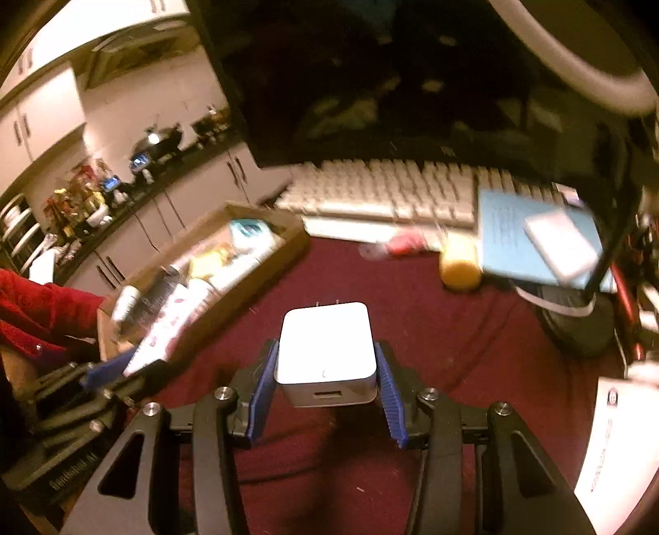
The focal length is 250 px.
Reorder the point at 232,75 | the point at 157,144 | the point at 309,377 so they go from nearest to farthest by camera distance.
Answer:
the point at 309,377 → the point at 232,75 → the point at 157,144

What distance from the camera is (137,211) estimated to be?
766 millimetres

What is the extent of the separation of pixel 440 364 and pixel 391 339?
48 millimetres

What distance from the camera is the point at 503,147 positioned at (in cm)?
25.1

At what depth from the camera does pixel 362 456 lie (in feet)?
0.463

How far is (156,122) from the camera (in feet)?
2.970

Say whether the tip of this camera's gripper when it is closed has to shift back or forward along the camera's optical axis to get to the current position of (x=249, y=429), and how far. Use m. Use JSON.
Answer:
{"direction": "back", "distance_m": 0.064}

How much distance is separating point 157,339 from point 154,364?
21mm

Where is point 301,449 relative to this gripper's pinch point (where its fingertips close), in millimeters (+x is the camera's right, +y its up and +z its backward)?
(-19, -87, -23)

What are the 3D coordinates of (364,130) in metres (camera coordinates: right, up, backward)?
(0.057, 0.223, -0.332)

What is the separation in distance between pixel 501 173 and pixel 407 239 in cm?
19.4

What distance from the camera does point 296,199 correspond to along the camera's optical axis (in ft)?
1.211

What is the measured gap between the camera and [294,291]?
0.896 feet

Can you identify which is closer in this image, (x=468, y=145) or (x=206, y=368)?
(x=206, y=368)

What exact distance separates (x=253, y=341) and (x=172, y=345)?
10.1cm

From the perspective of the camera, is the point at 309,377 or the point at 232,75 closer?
the point at 309,377

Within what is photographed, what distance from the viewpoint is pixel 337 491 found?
0.125m

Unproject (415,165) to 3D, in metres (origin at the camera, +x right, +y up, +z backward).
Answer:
(0.134, 0.171, -0.339)

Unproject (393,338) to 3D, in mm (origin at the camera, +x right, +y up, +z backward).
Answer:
(57, -51, -206)

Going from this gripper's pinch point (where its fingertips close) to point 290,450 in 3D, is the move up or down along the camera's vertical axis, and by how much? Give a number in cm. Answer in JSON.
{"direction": "down", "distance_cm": 8.9}

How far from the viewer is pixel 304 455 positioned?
0.488 ft

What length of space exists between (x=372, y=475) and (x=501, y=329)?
158 millimetres

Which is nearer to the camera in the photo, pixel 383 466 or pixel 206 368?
pixel 383 466

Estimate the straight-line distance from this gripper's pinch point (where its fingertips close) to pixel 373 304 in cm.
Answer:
11.6

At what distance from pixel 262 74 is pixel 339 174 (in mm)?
222

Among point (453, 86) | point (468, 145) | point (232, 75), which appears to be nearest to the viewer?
point (453, 86)

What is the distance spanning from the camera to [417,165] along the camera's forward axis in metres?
0.340
